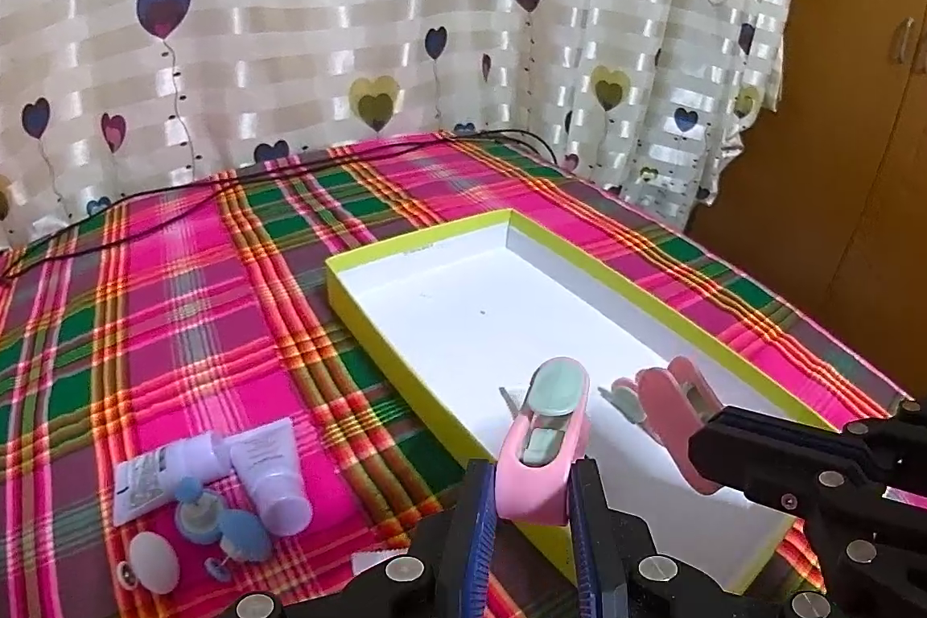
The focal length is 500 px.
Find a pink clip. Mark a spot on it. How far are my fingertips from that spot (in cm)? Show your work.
Where the fingertips would meet: at (537, 474), depth ~ 13.1 cm
Pink clip: at (547, 436), depth ~ 13.1 cm
Ahead = object depth - fingertip depth = 13.1 - 13.1 = 0.0 cm
Right of the fingertips ~ 0.3 cm
Down from the fingertips ~ -1.0 cm
Straight-line distance = sqrt(ahead**2 + right**2 + down**2) = sqrt(0.0**2 + 0.3**2 + (-1.0)**2) = 1.0 cm
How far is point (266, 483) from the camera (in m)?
0.177
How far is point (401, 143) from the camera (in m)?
0.562
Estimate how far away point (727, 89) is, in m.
0.823
